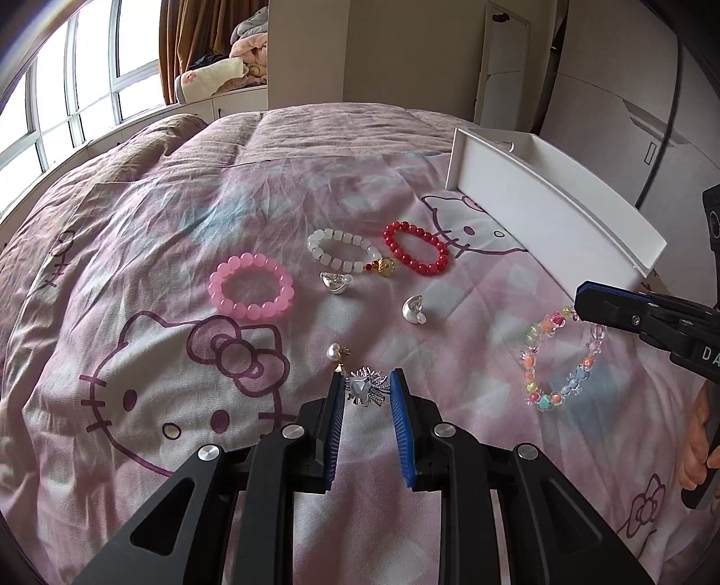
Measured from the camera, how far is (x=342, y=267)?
0.254 metres

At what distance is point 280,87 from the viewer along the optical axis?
975 millimetres

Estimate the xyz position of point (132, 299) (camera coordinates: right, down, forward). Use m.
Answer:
(-0.200, -0.010, 0.178)

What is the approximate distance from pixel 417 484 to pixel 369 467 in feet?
0.320

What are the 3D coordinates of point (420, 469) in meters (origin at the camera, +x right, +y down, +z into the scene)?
(0.016, 0.045, 0.068)

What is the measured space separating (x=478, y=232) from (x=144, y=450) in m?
0.377

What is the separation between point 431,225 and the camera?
0.993 feet

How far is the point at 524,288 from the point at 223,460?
287 mm

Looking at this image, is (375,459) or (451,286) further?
(451,286)

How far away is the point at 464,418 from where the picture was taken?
179 millimetres

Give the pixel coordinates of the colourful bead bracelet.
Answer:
(563,360)

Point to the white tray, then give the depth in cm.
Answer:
(540, 216), 25.0 cm

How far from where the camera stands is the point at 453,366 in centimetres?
20.6

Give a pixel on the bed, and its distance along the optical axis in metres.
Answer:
(135, 252), 0.210 metres

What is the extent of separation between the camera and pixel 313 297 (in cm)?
22.8

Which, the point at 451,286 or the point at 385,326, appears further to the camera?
the point at 451,286

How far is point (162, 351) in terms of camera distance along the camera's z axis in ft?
0.524

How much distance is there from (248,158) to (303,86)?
1044 millimetres

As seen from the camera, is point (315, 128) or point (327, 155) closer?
point (327, 155)

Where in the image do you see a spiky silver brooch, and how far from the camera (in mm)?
(366, 390), 124 mm

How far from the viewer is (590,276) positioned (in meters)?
0.211
